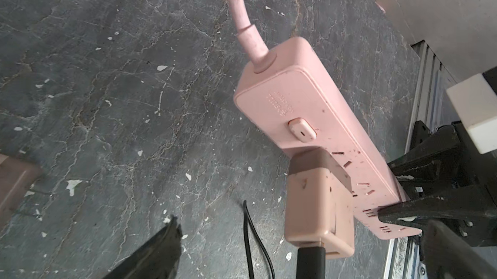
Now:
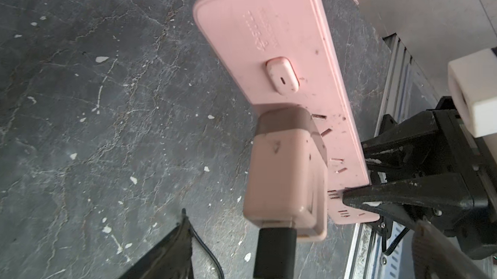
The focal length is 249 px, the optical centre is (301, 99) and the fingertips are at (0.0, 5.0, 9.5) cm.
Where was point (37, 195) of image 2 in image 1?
[112, 186]
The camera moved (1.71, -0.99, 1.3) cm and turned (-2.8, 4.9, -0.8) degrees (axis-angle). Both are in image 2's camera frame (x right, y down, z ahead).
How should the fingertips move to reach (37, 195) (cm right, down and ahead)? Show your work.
Match in image 1: (112, 186)
Lens distortion: small
With the camera's turn undone = (112, 186) rotated by (2.8, -4.9, 0.8) degrees = (78, 175)
Shift in x = 78 - 37 = 41 px
Pixels from centre = 78 - 301 = -223 px
Depth = (focal length * move right - pixels from centre * move ahead) / shift = (249 * 1.71 - (-223) * 1.3) / 41 = (425.79 - (-289.9)) / 41 = 715.69 / 41 = 17.5 cm
Right of the camera ≈ -18.7 cm
Down from the camera ≈ 6.4 cm
From the fingertips = (right, down, depth) - fingertips = (-18.7, 6.4, 17.5) - (0.0, 5.0, 9.5) = (-18.7, 1.4, 8.0) cm
If I closed now, would that point be between the fingertips? no
